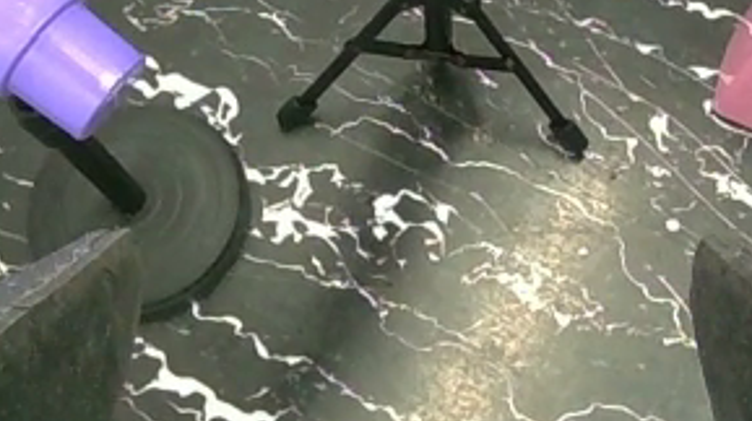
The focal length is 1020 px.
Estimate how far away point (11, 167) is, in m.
0.55
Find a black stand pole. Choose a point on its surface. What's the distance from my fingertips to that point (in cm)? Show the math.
Where the fingertips would meet: at (412, 260), depth: about 14.9 cm
Black stand pole: at (165, 178), depth: about 52.6 cm
Ahead = object depth - fingertip depth = 52.6 - 14.9 = 37.7 cm
Right of the fingertips: about -13.2 cm
Down from the fingertips: about 0.4 cm
Distance = sqrt(ahead^2 + right^2 + down^2) = sqrt(37.7^2 + (-13.2)^2 + 0.4^2) = 39.9 cm
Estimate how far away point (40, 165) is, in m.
0.55
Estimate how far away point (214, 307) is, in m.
0.52
